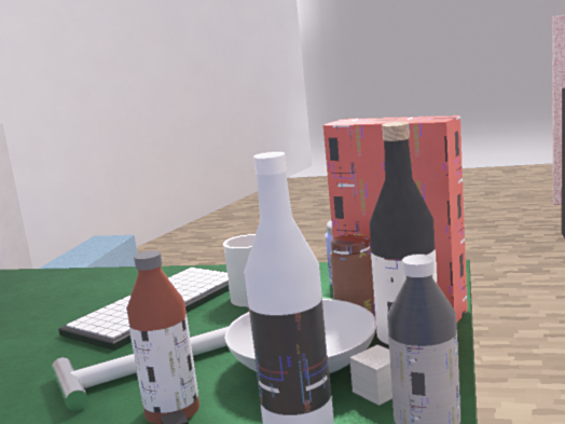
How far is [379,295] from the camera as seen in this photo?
82.5cm

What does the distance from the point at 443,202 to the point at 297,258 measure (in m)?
0.329

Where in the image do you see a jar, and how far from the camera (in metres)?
(353, 271), 0.954 metres

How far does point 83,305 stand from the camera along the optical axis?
1193 mm

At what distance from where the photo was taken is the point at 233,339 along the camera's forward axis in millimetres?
902

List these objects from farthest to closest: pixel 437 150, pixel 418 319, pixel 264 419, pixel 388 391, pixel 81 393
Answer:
pixel 437 150, pixel 81 393, pixel 388 391, pixel 264 419, pixel 418 319

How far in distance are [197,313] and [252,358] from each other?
0.307 meters

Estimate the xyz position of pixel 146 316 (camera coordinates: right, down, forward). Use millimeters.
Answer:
(-149, 114, 748)

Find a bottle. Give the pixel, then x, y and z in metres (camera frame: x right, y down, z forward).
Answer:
(161, 342), at (-0.134, 0.144, 0.756)

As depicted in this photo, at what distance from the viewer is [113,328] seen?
1032mm

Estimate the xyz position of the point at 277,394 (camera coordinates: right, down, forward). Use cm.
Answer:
(-0.5, 18.4, 69.2)

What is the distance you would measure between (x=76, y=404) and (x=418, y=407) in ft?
1.371

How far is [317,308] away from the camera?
26.96 inches

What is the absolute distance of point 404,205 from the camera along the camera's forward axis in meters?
0.788

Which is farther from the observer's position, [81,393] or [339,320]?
[339,320]

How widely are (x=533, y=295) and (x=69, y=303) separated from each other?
2041 millimetres

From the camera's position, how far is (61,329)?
1061 mm

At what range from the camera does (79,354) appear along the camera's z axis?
39.14 inches
